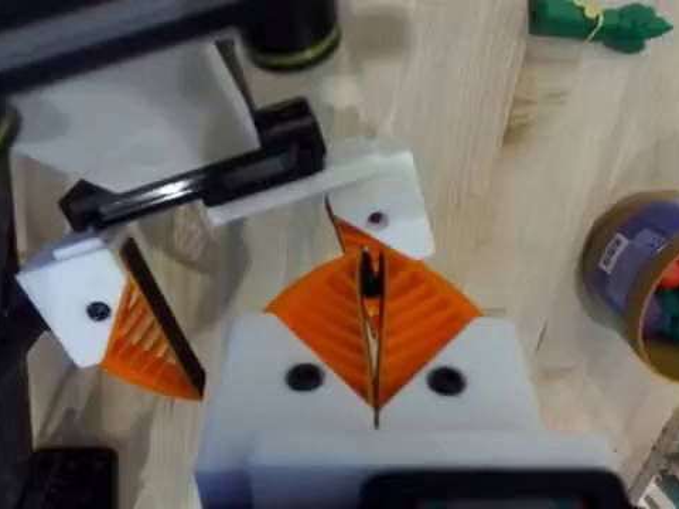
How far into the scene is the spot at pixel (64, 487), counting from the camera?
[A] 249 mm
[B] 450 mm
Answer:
B
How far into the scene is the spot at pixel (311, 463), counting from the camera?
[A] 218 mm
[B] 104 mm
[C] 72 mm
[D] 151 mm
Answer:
B
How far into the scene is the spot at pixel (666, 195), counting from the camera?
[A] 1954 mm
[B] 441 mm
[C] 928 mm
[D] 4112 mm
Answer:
B
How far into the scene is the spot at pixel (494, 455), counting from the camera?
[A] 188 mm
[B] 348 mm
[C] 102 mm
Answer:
C
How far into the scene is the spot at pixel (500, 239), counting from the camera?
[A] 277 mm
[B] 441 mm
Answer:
B
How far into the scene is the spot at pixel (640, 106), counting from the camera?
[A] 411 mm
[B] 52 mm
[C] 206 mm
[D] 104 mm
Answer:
A
